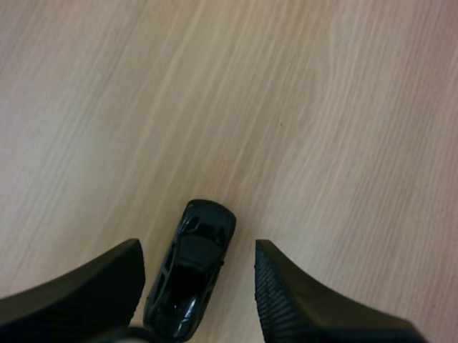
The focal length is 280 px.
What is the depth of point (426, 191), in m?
0.17
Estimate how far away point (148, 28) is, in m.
0.15
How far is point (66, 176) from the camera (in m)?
0.14
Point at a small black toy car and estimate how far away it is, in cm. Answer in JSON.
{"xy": [192, 275], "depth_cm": 12.8}
